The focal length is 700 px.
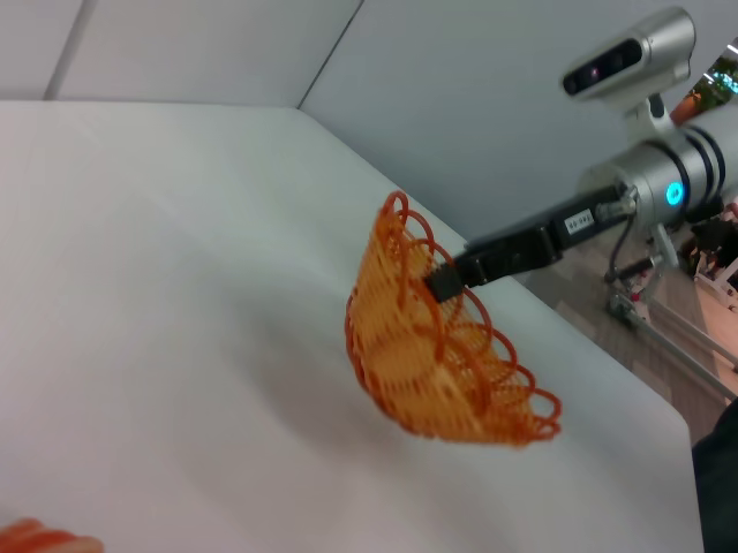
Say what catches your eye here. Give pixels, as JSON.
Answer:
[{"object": "bread", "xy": [34, 537]}, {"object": "basket", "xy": [438, 346]}]

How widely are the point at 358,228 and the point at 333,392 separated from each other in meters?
0.271

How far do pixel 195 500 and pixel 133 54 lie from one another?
1.284ft

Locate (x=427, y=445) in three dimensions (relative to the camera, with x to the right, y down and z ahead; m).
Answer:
(0.043, 0.108, 0.456)

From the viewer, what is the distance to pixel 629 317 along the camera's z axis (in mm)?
3310

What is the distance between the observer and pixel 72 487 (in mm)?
285

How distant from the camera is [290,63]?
79.2 centimetres

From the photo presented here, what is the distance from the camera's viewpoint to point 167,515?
301mm

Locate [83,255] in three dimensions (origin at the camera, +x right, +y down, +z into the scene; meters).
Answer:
(-0.160, -0.014, 0.407)

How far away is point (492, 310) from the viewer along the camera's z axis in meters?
0.717

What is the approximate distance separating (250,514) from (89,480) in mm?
75

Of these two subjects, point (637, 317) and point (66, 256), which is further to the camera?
point (637, 317)

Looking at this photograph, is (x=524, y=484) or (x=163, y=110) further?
(x=163, y=110)

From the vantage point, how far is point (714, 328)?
3947mm

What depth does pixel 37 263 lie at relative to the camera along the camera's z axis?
379 mm

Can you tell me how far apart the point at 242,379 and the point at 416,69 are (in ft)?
1.820

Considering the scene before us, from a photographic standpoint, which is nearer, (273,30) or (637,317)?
(273,30)

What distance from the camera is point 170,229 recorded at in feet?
1.586
